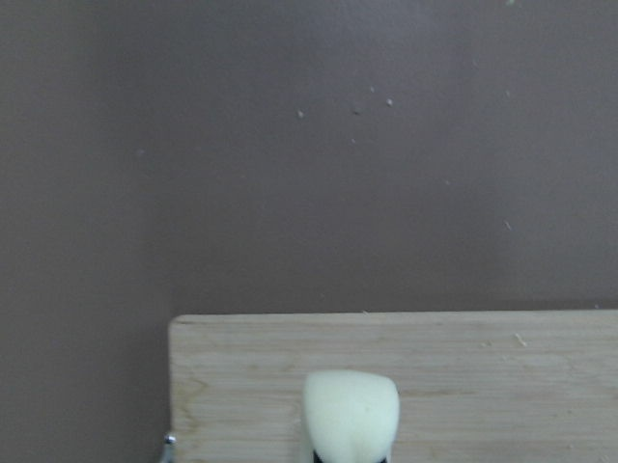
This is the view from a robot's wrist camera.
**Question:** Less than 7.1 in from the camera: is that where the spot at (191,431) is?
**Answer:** no

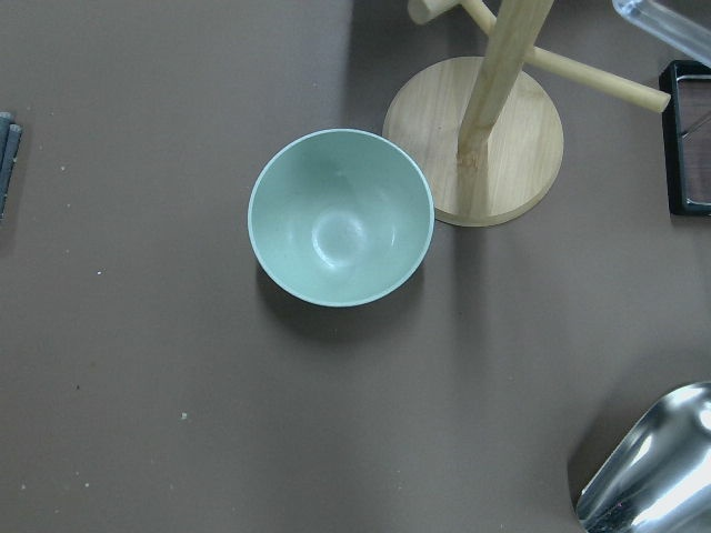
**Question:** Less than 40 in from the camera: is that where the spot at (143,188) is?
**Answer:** yes

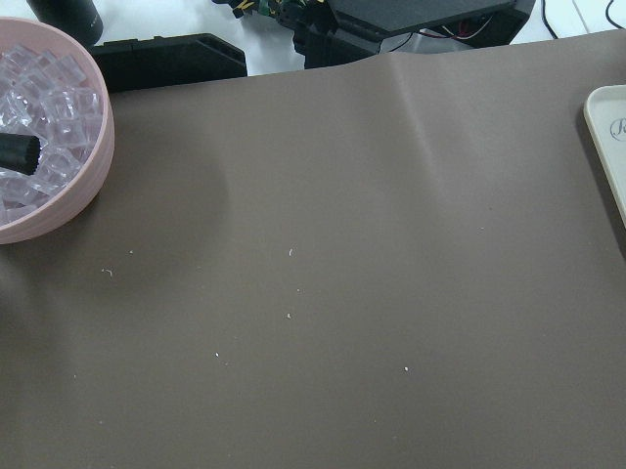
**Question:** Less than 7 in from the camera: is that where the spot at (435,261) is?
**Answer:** no

